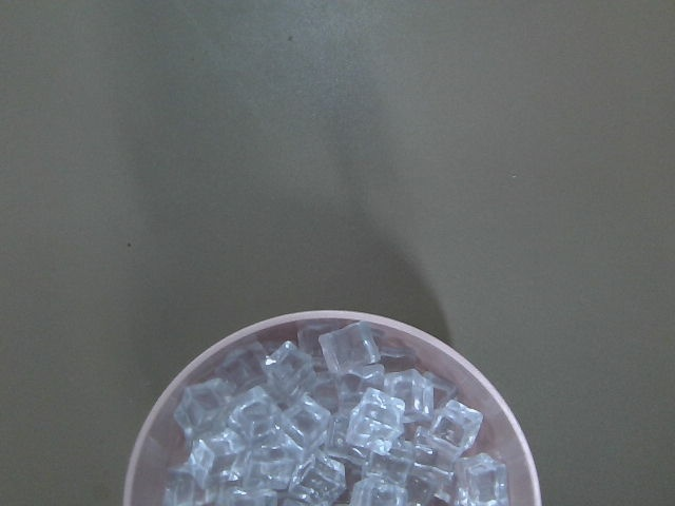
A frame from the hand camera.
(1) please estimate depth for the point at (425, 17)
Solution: The camera is separated from the point at (425, 17) by 31.9 centimeters.
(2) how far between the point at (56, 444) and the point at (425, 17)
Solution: The segment joining the point at (56, 444) and the point at (425, 17) has a length of 38.2 centimeters.
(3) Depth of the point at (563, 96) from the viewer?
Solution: The point at (563, 96) is at a depth of 31.9 centimeters.
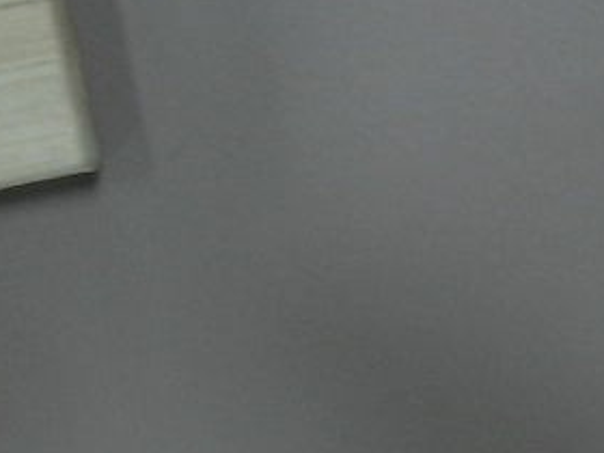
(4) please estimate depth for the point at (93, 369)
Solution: The camera is separated from the point at (93, 369) by 40.3 centimeters.
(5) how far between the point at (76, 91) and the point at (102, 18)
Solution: The segment joining the point at (76, 91) and the point at (102, 18) has a length of 3.2 centimeters.
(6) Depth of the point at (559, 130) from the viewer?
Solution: The point at (559, 130) is at a depth of 37.0 centimeters.
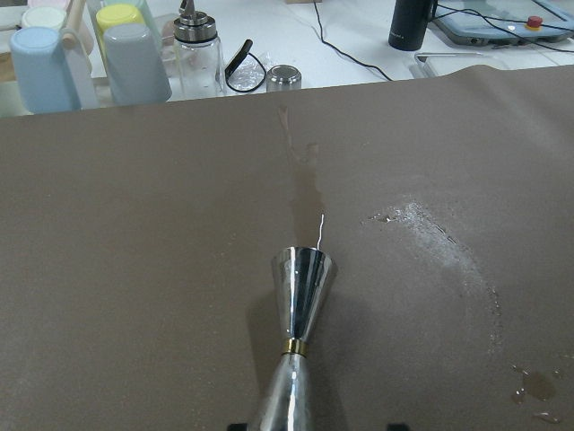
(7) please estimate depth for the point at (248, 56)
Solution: The camera is separated from the point at (248, 56) by 79.4 centimeters.
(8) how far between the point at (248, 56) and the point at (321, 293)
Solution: The segment joining the point at (248, 56) and the point at (321, 293) has a length of 63.8 centimeters.
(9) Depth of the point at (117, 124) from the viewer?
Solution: The point at (117, 124) is at a depth of 45.1 centimeters.
